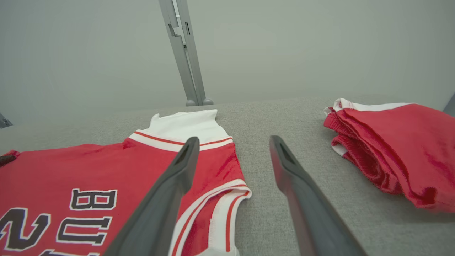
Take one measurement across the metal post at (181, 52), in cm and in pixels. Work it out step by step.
Physical span ≈ 7.8 cm
Opposite edges: (174, 55), (196, 49)
Apparent span = sqrt((196 - 174)^2 + (55 - 49)^2) = 23 px
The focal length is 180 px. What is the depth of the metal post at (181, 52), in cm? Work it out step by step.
Depth = focal length * physical span / apparent span = 180 * 7.8 / 23 = 61.0 cm
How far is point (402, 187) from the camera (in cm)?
14.3
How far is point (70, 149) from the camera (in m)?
0.279
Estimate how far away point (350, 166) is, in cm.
20.5
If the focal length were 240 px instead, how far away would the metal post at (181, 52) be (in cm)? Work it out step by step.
Depth = focal length * physical span / apparent span = 240 * 7.8 / 23 = 81.4 cm
